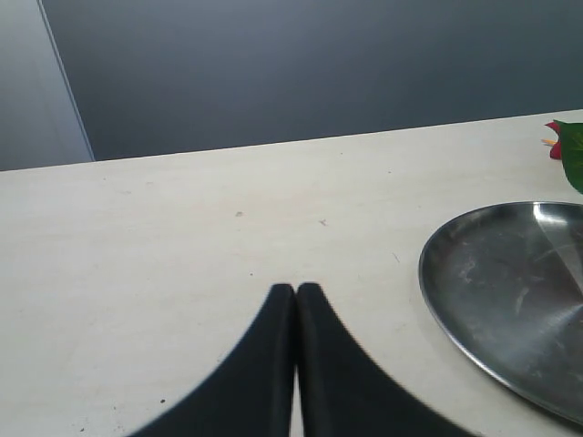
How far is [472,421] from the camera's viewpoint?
0.288m

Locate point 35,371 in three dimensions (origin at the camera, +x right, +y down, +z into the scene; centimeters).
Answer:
(-19.6, 13.4, 34.8)

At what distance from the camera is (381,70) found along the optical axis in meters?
1.045

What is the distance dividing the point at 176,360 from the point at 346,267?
0.175 m

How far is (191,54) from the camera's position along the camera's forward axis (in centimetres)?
97.8

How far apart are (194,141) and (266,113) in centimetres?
19.0

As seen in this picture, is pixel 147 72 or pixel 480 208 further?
pixel 147 72

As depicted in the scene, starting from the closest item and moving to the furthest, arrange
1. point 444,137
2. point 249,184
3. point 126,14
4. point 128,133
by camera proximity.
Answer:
point 249,184 → point 444,137 → point 126,14 → point 128,133

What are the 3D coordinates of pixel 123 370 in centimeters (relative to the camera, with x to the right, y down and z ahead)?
(-12.6, 13.1, 34.3)

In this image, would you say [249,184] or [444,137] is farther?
[444,137]

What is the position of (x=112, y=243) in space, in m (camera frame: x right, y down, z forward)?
(-0.195, 0.050, 0.495)

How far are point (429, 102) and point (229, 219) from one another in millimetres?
757

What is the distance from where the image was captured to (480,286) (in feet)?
1.262

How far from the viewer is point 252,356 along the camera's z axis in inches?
3.22

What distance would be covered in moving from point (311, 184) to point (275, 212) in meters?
0.078

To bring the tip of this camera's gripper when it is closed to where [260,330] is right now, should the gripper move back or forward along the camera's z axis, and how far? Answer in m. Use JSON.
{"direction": "back", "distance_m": 0.028}

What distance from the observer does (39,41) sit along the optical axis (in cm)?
91.7

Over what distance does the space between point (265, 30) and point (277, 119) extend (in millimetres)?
207

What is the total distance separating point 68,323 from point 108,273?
2.64 inches

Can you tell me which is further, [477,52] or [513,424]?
[477,52]

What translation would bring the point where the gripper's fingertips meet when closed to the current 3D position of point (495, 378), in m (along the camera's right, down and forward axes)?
(0.136, 0.089, 0.184)

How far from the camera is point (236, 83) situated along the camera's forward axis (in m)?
1.026

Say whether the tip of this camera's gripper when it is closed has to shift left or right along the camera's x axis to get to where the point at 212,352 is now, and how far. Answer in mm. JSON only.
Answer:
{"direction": "left", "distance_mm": 62}

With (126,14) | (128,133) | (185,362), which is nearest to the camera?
(185,362)

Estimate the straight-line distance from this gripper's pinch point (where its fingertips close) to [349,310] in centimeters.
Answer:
27.3

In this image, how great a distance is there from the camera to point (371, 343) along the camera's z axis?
1.142ft

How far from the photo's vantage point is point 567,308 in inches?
14.07
